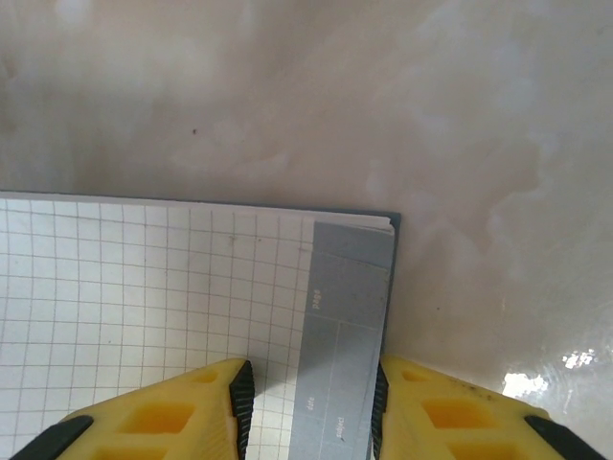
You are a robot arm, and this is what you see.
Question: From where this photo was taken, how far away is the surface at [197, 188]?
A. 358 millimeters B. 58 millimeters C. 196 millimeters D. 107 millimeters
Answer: D.

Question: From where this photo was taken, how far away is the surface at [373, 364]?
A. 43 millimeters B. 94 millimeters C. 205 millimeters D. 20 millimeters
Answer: B.

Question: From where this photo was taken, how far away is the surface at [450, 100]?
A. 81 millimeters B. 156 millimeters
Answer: A.

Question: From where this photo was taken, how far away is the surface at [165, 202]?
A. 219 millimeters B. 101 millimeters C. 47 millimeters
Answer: B.

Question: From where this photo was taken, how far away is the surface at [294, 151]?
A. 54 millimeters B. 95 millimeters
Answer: B.

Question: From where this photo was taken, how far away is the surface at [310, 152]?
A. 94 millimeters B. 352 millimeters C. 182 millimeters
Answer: A.

